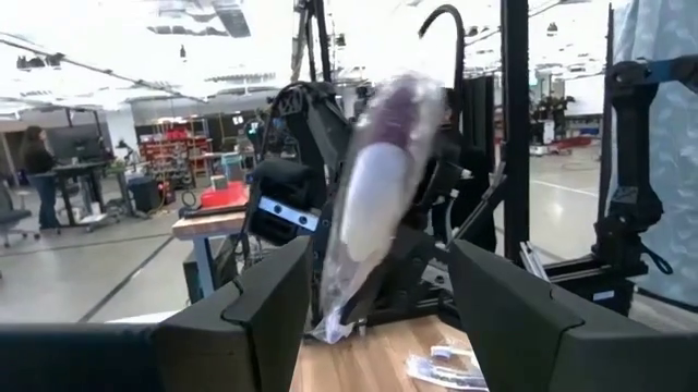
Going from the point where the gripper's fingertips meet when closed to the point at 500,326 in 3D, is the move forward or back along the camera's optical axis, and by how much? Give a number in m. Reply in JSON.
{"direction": "back", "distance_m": 0.033}

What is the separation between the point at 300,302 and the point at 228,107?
222.15 inches

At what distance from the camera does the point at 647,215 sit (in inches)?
25.98

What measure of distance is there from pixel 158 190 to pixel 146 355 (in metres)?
6.049

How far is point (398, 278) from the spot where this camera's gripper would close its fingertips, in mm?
122

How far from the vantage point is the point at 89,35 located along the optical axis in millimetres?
4139

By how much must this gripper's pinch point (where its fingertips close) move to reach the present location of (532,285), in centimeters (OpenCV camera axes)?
(2.8, -0.1, -3.6)

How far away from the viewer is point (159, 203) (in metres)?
5.344

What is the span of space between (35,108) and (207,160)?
2162 millimetres

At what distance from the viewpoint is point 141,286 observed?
9.658 feet

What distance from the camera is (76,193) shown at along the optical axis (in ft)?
15.887

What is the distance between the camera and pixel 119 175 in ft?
16.839

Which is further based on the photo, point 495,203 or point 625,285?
point 625,285

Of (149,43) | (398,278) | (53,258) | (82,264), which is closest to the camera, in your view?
(398,278)

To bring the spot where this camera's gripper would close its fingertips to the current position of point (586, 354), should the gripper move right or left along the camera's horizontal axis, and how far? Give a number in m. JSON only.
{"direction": "right", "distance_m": 0.026}

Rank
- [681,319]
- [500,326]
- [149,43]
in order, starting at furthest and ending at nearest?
[149,43], [681,319], [500,326]

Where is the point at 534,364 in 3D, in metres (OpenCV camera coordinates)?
(0.034, 0.031, 0.065)

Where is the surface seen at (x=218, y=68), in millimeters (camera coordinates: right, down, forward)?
(-1854, -1835, 4924)

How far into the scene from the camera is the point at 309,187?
9.90 inches

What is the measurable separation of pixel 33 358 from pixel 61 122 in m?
6.071

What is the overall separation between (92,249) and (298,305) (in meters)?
5.058

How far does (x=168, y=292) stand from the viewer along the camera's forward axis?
2802 mm

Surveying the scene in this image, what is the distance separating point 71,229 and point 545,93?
280.49 inches

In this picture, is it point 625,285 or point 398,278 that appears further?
point 625,285

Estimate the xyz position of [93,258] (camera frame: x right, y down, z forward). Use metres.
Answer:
(-2.792, 0.649, 3.786)

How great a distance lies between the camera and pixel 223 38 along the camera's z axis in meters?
4.786

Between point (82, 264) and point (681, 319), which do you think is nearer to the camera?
point (681, 319)
